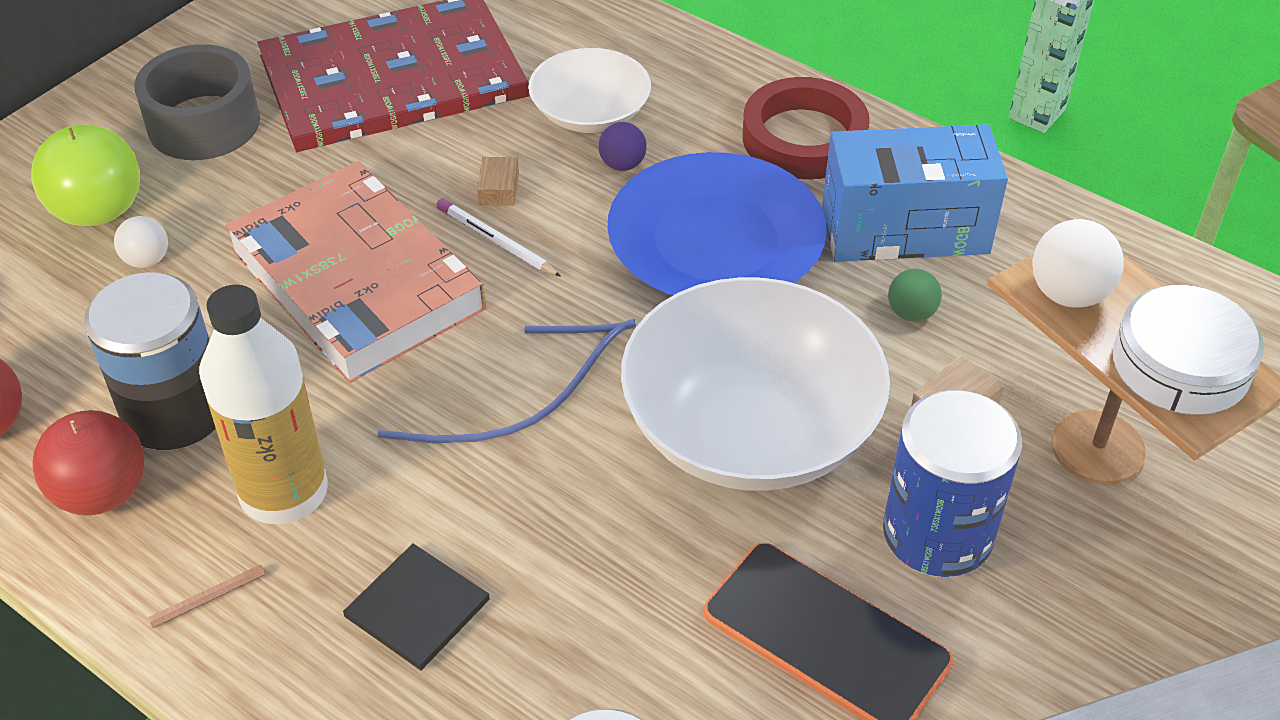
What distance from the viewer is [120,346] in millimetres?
1019

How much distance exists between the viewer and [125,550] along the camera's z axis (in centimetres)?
104.3

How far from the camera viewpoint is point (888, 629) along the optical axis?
994 millimetres

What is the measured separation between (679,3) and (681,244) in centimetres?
182.6

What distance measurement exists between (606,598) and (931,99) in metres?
1.936

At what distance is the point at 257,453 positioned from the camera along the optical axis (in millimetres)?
1001

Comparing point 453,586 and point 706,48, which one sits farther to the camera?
point 706,48

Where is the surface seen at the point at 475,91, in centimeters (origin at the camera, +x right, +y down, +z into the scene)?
(-14.1, -23.0, 134.3)

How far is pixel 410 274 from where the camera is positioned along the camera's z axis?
1.177m

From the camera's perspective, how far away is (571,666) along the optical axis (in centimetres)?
98.5

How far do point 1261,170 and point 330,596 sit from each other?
2109mm

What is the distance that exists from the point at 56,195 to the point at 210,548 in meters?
0.339

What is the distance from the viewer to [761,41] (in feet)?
9.468

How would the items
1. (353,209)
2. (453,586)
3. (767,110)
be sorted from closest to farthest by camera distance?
(453,586)
(353,209)
(767,110)

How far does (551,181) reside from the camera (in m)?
1.290

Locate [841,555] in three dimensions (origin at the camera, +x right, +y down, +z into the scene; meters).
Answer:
(0.134, 0.130, 1.042)

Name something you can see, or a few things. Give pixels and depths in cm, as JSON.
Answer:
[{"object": "phone", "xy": [828, 636], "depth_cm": 99.0}]

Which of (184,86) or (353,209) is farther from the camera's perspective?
(184,86)
